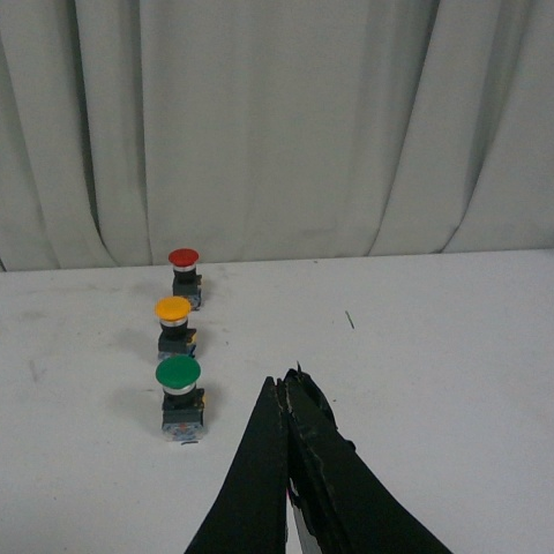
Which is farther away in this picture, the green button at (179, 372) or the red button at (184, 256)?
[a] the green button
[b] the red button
b
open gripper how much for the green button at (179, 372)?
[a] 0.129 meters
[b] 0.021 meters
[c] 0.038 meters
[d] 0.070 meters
c
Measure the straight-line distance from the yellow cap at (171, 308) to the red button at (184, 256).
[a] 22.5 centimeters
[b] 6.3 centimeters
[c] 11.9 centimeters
c
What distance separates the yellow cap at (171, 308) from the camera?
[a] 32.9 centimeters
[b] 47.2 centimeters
b
